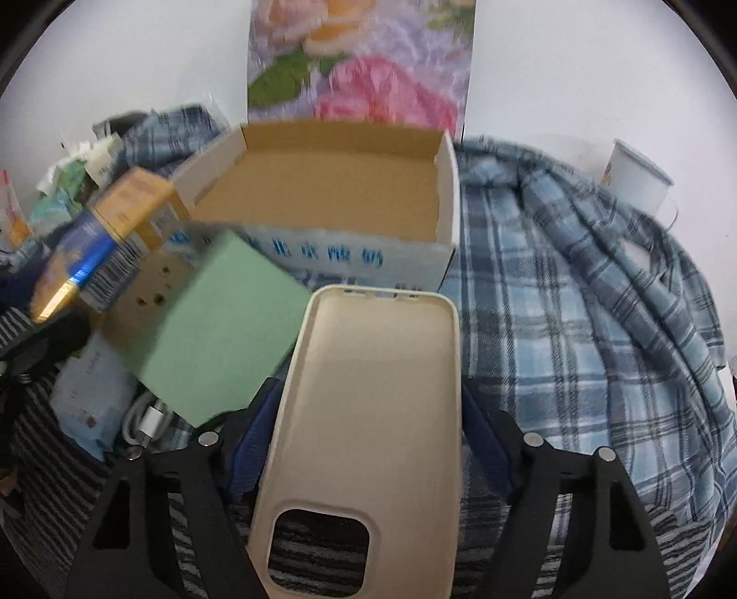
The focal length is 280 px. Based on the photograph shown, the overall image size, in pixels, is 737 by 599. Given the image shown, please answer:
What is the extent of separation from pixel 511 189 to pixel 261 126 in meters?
0.276

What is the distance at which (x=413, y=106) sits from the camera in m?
0.267

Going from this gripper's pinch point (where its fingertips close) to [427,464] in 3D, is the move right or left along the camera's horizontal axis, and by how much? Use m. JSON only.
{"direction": "right", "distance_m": 0.022}

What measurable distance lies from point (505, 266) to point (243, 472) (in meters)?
0.193

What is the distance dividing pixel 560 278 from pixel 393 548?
19.5cm

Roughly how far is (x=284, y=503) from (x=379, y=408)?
0.179 feet

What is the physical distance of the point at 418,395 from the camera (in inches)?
4.37

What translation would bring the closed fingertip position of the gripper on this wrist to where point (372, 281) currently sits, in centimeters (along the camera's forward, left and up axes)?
(4.7, -0.2, 5.3)

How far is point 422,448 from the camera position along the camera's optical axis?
0.099 m

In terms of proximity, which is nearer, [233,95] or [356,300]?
[356,300]

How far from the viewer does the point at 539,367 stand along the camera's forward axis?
0.134 metres

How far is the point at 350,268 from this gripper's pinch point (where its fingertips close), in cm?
7.3

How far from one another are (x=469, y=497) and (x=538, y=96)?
455mm

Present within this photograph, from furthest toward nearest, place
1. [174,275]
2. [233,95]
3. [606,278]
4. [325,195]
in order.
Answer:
[233,95], [325,195], [606,278], [174,275]

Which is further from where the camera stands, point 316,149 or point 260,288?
point 316,149

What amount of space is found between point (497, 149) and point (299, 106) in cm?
25.1

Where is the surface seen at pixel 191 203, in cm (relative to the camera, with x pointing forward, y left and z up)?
(22.3, 17.0, 10.1)

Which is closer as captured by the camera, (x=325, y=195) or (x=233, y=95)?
(x=325, y=195)

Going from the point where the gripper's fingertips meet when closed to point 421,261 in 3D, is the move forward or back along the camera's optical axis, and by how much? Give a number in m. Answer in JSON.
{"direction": "forward", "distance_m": 0.024}

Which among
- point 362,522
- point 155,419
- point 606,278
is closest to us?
point 362,522

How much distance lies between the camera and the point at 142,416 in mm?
115

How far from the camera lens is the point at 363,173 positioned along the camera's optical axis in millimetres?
247

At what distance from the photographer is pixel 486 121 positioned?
12.47 inches

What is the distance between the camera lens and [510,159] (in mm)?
240

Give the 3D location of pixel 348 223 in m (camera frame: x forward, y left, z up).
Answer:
(0.204, 0.014, 0.063)

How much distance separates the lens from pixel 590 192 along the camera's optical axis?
192 millimetres

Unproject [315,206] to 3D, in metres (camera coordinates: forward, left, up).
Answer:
(0.218, 0.042, 0.083)
